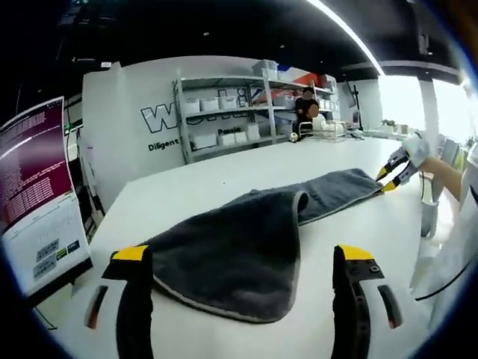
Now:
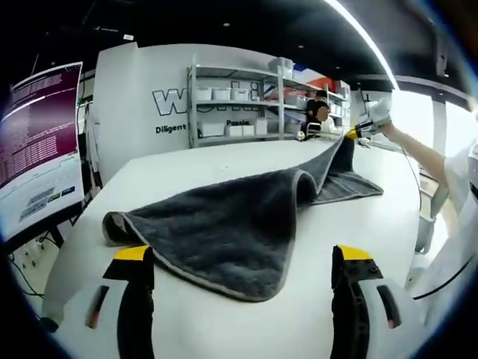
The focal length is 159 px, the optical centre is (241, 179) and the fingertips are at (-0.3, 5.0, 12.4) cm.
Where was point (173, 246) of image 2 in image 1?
[184, 279]
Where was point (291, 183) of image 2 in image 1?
[292, 205]
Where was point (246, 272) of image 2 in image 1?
[257, 296]
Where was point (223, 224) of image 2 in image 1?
[230, 251]
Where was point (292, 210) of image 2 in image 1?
[295, 231]
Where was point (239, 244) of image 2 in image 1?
[248, 270]
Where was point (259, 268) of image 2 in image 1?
[269, 291]
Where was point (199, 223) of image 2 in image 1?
[206, 252]
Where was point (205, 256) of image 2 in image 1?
[216, 285]
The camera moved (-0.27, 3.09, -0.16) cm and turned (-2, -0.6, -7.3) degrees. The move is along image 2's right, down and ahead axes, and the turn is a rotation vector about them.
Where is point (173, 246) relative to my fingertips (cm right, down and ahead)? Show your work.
Same point in image 1: (184, 279)
Lens distortion: too large to triangulate
Depth by eye: about 18.7 cm
Right of the camera: about -9.2 cm
Down from the camera: about 9.1 cm
From the fingertips = (right, down, depth) - fingertips = (-9.2, 9.1, 18.7) - (-0.3, 5.0, 12.4) = (-8.9, 4.1, 6.3) cm
Would the fingertips close on that exact spot? no
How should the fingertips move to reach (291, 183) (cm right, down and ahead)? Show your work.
Same point in image 1: (292, 205)
Lens distortion: small
Corrected for the turn = (292, 205) rotated by (2, 0.6, 7.3) degrees = (290, 206)
Parallax in y = 206 - 183 = 23 px
Pixels from centre = 206 - 179 = 27 px
Depth = (focal length * move down - pixels from centre * move ahead) / parallax = (159 * 3.09 - 27 * (-0.16)) / 23 = (491.31 - (-4.32)) / 23 = 495.63 / 23 = 21.5 cm
Right of the camera: about 7.0 cm
Down from the camera: about 0.6 cm
From the fingertips = (right, down, depth) - fingertips = (7.0, 0.6, 21.5) - (-0.3, 5.0, 12.4) = (7.3, -4.4, 9.1) cm
Would the fingertips close on that exact spot? no
